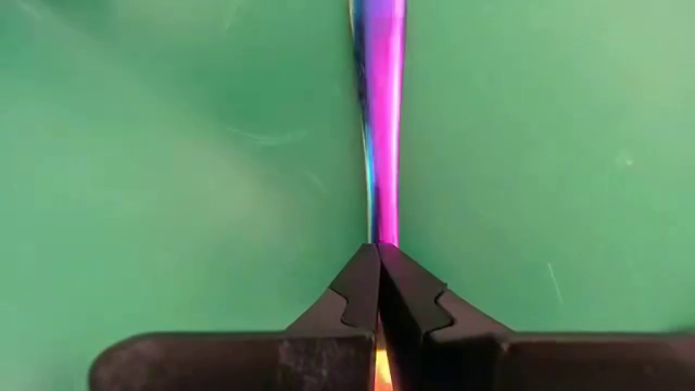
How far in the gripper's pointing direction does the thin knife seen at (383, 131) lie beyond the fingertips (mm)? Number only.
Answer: 16
